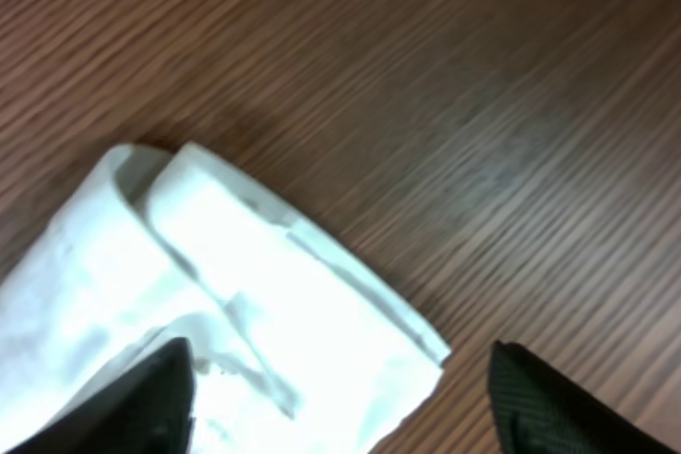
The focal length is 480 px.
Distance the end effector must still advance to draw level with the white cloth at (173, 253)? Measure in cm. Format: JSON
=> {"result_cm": 5.4}
